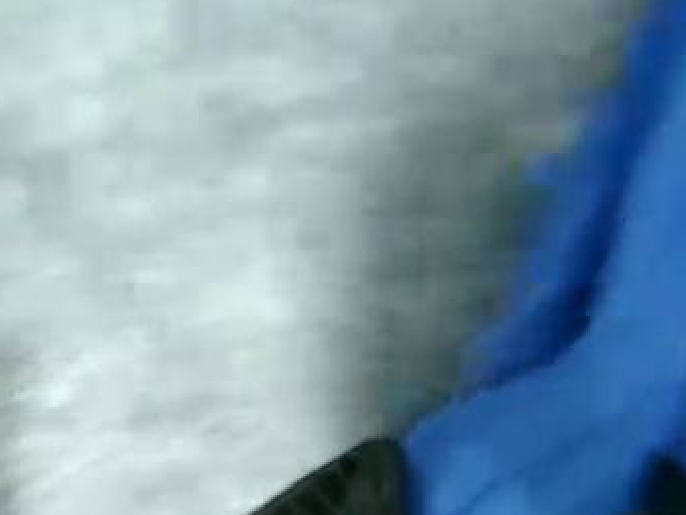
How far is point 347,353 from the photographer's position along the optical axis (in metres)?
0.106

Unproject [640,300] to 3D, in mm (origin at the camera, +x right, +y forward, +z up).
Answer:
(34, 101, -5)

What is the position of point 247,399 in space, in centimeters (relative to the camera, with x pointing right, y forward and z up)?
(-1.1, 11.0, -1.7)

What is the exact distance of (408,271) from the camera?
101mm

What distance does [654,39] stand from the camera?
89mm

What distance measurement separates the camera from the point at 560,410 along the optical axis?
0.345 feet

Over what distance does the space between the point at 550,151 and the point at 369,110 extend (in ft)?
0.062

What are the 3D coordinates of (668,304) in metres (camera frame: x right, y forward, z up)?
(0.038, 0.103, -0.005)

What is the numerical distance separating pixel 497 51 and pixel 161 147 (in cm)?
3.5

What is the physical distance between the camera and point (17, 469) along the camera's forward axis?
0.117 metres

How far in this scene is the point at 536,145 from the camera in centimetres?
9.4

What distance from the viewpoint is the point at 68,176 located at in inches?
3.94

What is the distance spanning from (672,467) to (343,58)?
6.3 centimetres

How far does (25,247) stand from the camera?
4.10 inches

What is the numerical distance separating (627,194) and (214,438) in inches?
2.24

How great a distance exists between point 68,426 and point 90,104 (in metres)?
0.040

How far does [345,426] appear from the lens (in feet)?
0.364

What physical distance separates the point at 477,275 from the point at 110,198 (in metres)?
0.040
